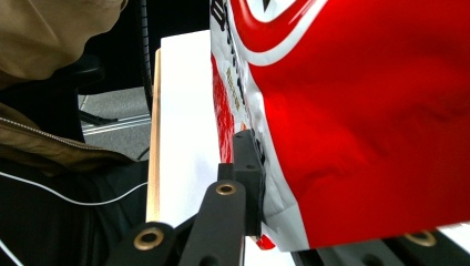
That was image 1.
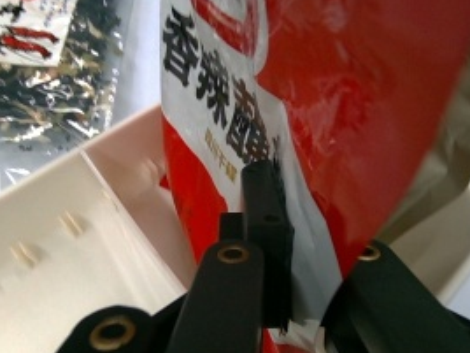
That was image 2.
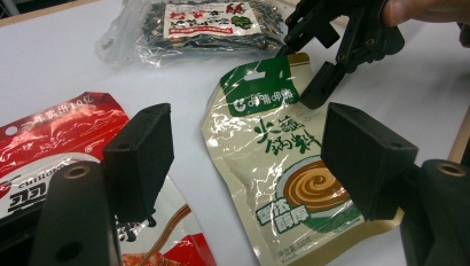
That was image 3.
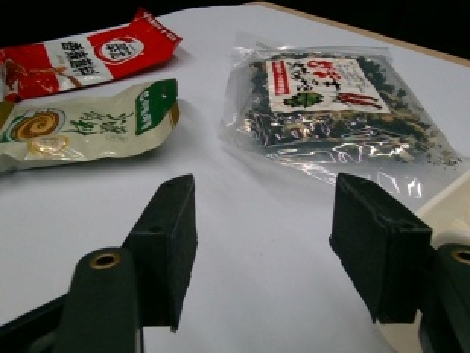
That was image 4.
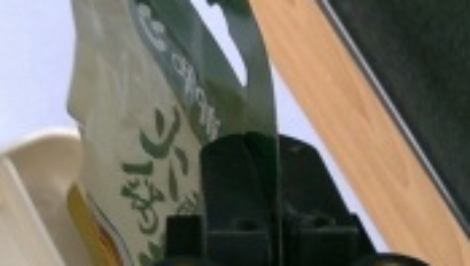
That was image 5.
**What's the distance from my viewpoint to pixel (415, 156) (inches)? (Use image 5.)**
15.7in

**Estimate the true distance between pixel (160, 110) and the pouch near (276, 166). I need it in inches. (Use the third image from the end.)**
4.5in

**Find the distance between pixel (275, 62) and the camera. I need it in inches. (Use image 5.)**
14.3in

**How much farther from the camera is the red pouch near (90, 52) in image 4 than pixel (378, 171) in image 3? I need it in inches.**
14.1in

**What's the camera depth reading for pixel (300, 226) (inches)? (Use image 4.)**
8.5in

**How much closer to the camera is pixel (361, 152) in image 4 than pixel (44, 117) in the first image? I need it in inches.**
4.8in

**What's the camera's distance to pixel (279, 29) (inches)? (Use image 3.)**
12.9in

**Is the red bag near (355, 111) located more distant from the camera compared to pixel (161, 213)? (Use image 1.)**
No

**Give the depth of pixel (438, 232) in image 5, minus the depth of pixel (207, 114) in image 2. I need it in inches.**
10.5in

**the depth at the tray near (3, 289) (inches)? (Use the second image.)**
7.4in

